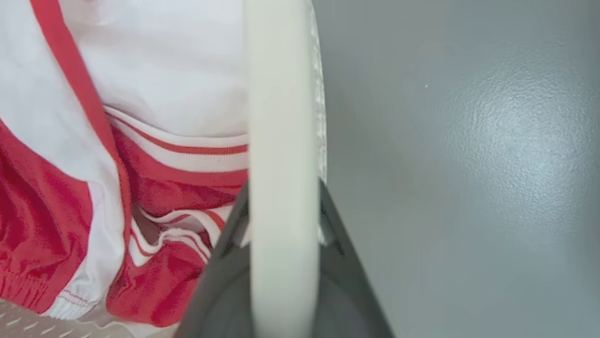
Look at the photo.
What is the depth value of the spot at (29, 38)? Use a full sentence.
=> In this image, the depth of the spot at (29, 38) is roughly 164 mm.
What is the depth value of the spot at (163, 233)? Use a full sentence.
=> In this image, the depth of the spot at (163, 233) is roughly 203 mm.
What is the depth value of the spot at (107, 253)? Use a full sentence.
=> In this image, the depth of the spot at (107, 253) is roughly 199 mm.
